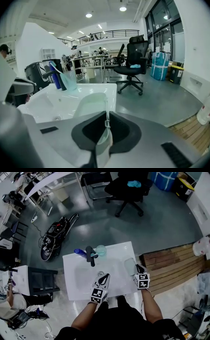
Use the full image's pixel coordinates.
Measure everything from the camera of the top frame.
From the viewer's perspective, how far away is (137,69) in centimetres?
74.0

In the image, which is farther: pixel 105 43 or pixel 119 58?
pixel 105 43

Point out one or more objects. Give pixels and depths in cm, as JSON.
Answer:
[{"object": "dish", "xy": [93, 102], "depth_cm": 17.7}]

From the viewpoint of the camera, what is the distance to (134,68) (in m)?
0.856

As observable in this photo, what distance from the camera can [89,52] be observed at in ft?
16.888

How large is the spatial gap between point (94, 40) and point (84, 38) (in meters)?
1.525

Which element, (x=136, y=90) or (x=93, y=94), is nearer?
(x=93, y=94)

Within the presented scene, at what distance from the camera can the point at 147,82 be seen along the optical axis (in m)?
1.285

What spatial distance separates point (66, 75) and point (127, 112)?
74.0 centimetres

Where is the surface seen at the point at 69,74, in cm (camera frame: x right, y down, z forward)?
(-16.8, -4.4, 23.7)

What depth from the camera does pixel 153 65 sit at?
4.718 feet

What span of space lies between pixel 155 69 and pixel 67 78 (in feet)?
7.175

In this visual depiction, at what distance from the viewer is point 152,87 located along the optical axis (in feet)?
3.480

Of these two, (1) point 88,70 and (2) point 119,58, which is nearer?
(2) point 119,58

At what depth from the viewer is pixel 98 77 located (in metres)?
2.061

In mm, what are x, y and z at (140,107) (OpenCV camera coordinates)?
(492, 341, 661)

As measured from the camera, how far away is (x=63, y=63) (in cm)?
315.7

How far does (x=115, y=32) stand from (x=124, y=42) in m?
1.345
